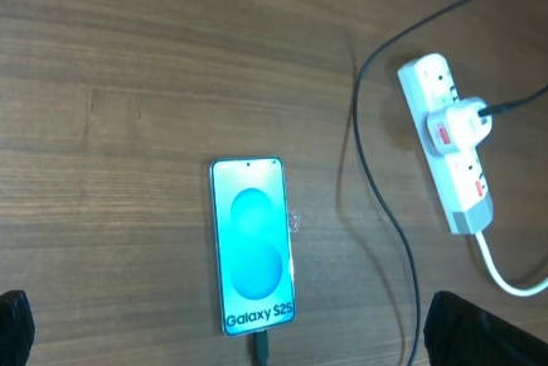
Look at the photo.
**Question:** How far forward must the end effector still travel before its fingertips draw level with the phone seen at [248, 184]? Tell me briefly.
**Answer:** Roughly 24 cm.

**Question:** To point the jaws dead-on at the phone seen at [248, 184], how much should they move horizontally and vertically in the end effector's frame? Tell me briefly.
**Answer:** You'd move 1 cm right and 10 cm down.

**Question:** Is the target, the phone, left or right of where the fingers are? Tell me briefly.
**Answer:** Should be right.

